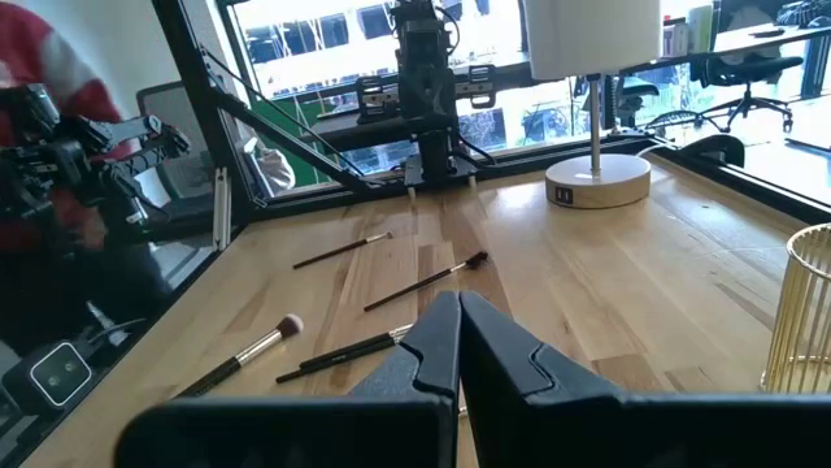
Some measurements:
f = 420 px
range to the brush at x=474, y=261 (mm) = 481
the brush at x=474, y=261 left/right of gripper = right
